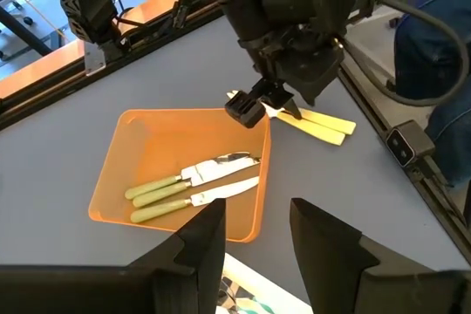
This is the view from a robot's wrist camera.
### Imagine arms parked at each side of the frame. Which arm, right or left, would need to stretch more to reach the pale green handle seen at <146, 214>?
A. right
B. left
A

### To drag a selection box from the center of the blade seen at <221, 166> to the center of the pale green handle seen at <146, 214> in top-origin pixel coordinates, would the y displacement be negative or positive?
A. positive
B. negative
A

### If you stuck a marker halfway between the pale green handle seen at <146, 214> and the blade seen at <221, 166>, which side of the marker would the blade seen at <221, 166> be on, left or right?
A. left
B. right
B

